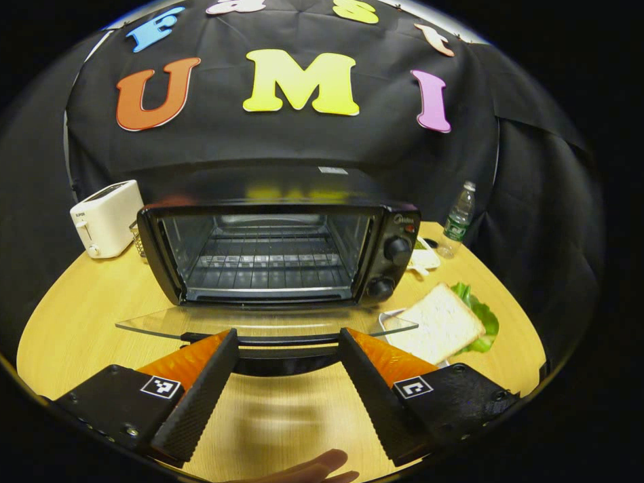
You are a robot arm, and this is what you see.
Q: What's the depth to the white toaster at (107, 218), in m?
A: 0.286
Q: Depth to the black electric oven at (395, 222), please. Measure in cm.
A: 22.8
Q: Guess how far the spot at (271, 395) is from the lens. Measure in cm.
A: 18.0
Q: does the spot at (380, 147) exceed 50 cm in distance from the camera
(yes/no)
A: Yes.
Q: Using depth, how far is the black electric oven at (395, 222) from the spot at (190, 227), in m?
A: 0.272
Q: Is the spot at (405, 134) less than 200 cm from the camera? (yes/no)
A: Yes.
